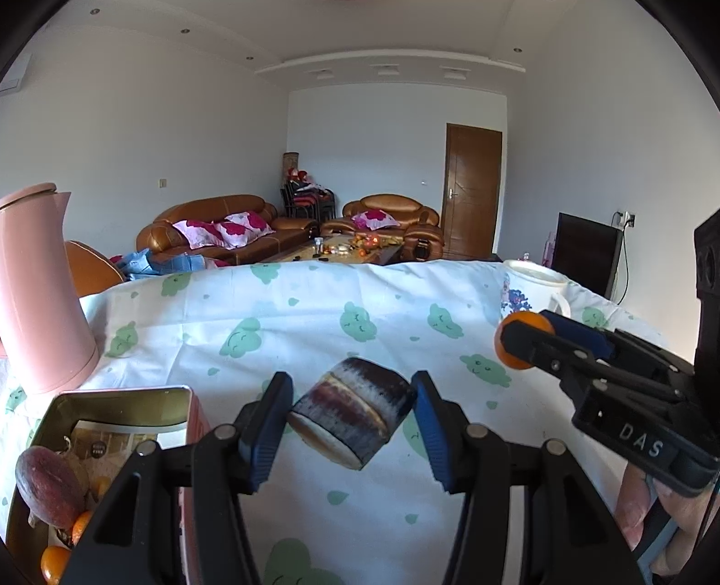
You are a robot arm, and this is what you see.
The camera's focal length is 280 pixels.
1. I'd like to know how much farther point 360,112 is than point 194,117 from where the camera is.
4.9 feet
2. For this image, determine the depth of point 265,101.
11.1 feet
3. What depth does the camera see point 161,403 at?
0.5 feet
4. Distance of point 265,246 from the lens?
8.3 feet
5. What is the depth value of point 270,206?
11.8 feet
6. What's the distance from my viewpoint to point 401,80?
11.1 feet
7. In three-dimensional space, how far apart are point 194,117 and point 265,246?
6.0 feet
